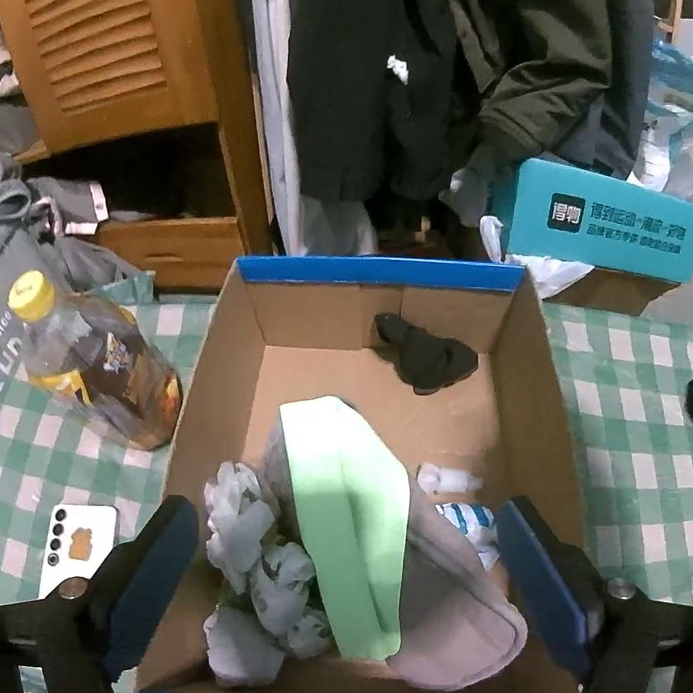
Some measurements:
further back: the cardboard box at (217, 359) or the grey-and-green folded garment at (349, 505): cardboard box
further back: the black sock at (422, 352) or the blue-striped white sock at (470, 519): black sock
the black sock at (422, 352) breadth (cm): 4.7
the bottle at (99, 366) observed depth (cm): 24.4
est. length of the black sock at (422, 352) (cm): 8.3
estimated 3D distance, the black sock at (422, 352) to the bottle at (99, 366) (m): 0.239
